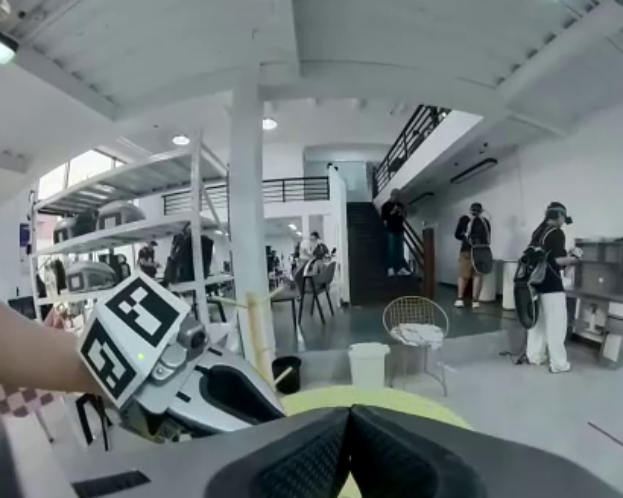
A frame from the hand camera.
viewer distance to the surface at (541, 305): 5 feet
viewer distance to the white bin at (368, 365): 5 feet
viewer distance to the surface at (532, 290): 5 feet
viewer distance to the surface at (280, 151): 16 feet
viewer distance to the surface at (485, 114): 7 feet
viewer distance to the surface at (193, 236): 4 feet
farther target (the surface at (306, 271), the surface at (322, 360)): the surface at (306, 271)
